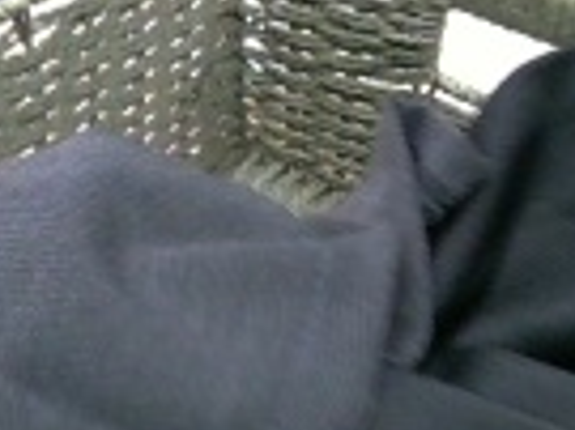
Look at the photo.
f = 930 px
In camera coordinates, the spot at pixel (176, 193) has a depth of 15.8 centimetres.
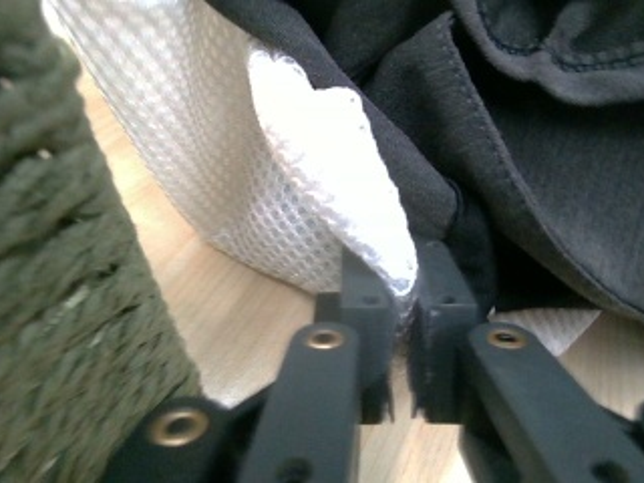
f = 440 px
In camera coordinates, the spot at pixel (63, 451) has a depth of 6.5 centimetres.
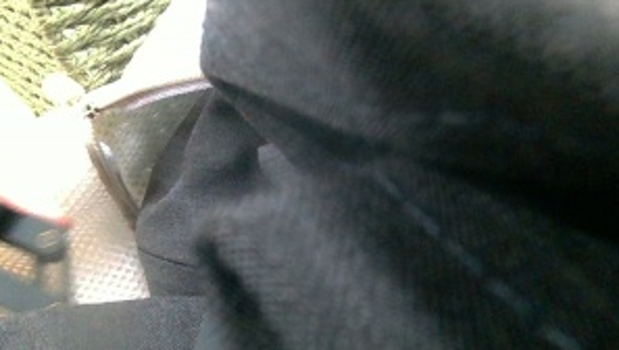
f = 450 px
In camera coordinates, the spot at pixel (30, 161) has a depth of 27.1 centimetres.
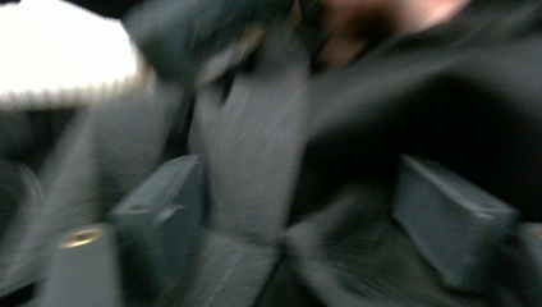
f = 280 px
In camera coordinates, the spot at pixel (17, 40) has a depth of 33.3 centimetres.
